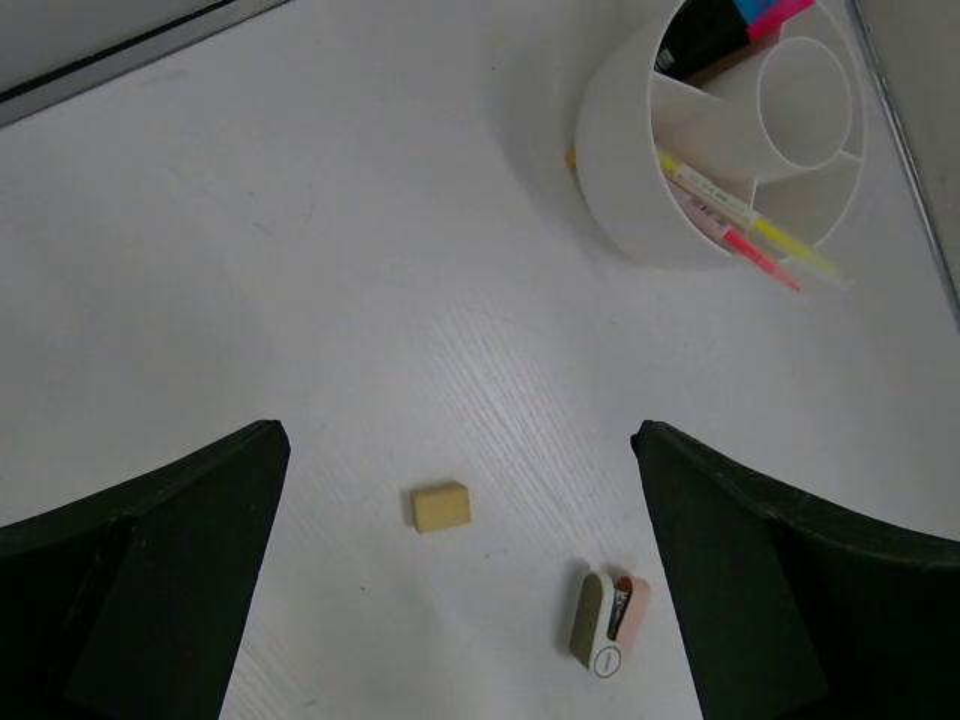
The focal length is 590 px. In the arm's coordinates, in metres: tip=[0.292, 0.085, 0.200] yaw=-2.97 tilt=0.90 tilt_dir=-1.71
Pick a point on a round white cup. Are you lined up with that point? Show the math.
Round white cup: at (782, 120)
Going straight down, the gripper lands at: (349, 383)
Offset right in the image: about 0.216 m
Offset up in the image: about 0.140 m
Image right, in the arm's axes = (cos(yaw), sin(yaw)) = (cos(-2.97), sin(-2.97)) = (-0.985, -0.171)
Image up, in the arm's axes = (-sin(yaw), cos(yaw)) = (0.171, -0.985)
Move = offset right * image right + offset up * image up = 0.216 * (-0.985, -0.171) + 0.140 * (0.171, -0.985) = (-0.189, -0.175) m
Target = tip + move = (0.292, 0.085) + (-0.189, -0.175) = (0.103, -0.090) m
Distance to move = sqrt((-0.189)^2 + (-0.175)^2) = 0.258 m
Lined up (within 0.02 m)? 0.258 >= 0.02, so no
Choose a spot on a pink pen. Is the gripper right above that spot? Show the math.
Pink pen: at (708, 221)
Going straight down, the gripper lands at: (349, 383)
Offset right in the image: about 0.170 m
Offset up in the image: about 0.084 m
Image right, in the arm's axes = (cos(yaw), sin(yaw)) = (cos(-2.97), sin(-2.97)) = (-0.985, -0.171)
Image up, in the arm's axes = (-sin(yaw), cos(yaw)) = (0.171, -0.985)
Move = offset right * image right + offset up * image up = 0.170 * (-0.985, -0.171) + 0.084 * (0.171, -0.985) = (-0.153, -0.112) m
Target = tip + move = (0.292, 0.085) + (-0.153, -0.112) = (0.139, -0.027) m
Distance to move = sqrt((-0.153)^2 + (-0.112)^2) = 0.190 m
Lined up (within 0.02 m)? 0.190 >= 0.02, so no
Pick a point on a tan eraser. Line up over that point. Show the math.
Tan eraser: at (441, 509)
Going straight down, the gripper lands at: (349, 383)
Offset right in the image: about 0.050 m
Offset up in the image: about -0.075 m
Image right, in the arm's axes = (cos(yaw), sin(yaw)) = (cos(-2.97), sin(-2.97)) = (-0.985, -0.171)
Image up, in the arm's axes = (-sin(yaw), cos(yaw)) = (0.171, -0.985)
Move = offset right * image right + offset up * image up = 0.050 * (-0.985, -0.171) + (-0.075) * (0.171, -0.985) = (-0.062, 0.065) m
Target = tip + move = (0.292, 0.085) + (-0.062, 0.065) = (0.230, 0.150) m
Distance to move = sqrt((-0.062)^2 + 0.065^2) = 0.090 m
Lined up to begin with (within 0.02 m)? 0.090 >= 0.02, so no
